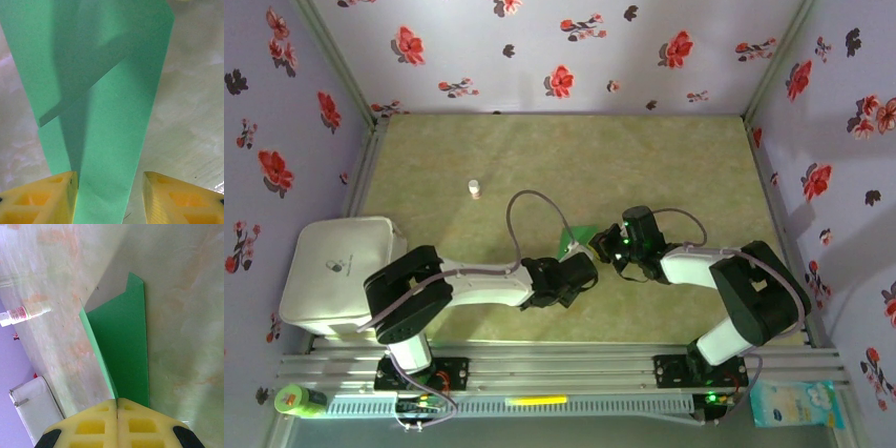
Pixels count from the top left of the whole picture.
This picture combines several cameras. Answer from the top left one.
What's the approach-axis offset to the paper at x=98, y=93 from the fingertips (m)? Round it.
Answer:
0.03 meters
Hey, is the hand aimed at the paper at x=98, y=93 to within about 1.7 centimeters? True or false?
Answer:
False
